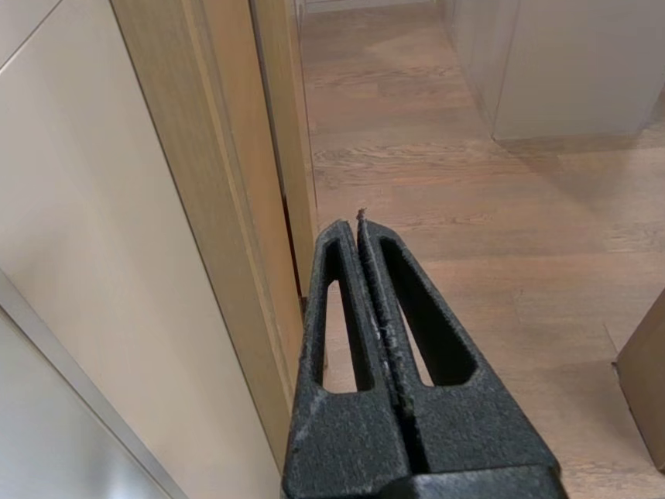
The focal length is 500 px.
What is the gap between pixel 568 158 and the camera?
5.112 feet

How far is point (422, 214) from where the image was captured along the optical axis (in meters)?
1.408

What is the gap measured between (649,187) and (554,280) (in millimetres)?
481

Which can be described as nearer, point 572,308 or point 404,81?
point 572,308

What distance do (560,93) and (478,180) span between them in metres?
0.345

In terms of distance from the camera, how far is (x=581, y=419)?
3.318 ft

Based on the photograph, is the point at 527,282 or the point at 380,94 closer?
the point at 527,282

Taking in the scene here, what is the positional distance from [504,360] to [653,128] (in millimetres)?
1049

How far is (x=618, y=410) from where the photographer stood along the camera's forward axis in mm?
1025

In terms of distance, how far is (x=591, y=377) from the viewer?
107.3cm

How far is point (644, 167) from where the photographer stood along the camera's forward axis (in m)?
1.524

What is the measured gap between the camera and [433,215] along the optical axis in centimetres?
140.2

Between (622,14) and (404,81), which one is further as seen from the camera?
(404,81)

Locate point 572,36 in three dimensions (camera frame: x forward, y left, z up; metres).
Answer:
(1.366, -0.628, 0.559)

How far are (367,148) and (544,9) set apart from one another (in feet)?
1.968

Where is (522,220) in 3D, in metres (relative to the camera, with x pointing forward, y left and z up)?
(1.383, -0.506, 0.077)

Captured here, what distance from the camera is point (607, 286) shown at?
1.231 m

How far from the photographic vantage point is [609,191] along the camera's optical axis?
4.770 ft

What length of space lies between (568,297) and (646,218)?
0.381m

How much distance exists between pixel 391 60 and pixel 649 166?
98.5 centimetres

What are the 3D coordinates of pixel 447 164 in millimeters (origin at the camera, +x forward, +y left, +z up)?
(1552, -344, 257)
